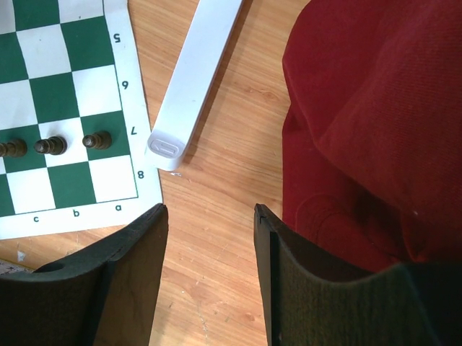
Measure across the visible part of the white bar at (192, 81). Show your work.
Actual span ≈ 3.0 cm
Endpoints: (173, 74), (210, 87)
Apparent span = √((210 - 173)² + (87 - 74)²) = 39 px
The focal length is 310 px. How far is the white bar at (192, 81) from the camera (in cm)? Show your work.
Distance = focal length · actual span / apparent span = 310 · 3.0 / 39 = 23.8 cm
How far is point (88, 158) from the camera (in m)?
0.260
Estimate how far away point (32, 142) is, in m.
0.260
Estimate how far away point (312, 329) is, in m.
0.061
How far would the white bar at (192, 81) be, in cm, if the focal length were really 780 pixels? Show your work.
Distance = focal length · actual span / apparent span = 780 · 3.0 / 39 = 60.0 cm
